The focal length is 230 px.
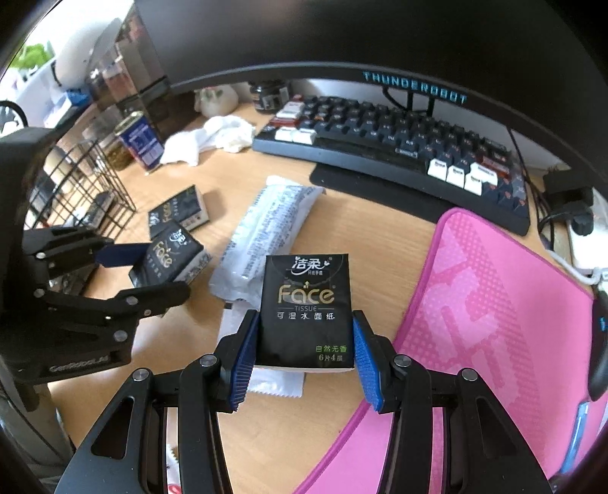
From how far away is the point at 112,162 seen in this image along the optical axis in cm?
30.7

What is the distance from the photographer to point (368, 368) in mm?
78

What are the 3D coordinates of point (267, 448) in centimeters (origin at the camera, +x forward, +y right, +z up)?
(10.8, -2.2, -12.1)

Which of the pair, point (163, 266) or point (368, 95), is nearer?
point (163, 266)

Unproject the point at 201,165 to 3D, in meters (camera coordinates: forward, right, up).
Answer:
(0.261, -0.127, 0.112)

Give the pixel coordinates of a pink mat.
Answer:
(494,323)

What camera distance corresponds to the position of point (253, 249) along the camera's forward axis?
0.521ft

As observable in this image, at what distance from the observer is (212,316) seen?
0.159m

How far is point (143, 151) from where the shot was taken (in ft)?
0.830

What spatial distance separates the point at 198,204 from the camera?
0.196 meters

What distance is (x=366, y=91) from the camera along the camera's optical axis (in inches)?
9.88

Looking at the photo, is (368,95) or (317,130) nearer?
(317,130)

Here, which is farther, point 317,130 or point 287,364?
point 317,130

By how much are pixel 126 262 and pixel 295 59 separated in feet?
0.646

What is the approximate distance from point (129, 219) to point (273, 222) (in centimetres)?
21.5

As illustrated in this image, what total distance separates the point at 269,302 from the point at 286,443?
92 millimetres

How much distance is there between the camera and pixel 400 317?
14.0cm

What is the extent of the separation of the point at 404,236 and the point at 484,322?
0.298ft
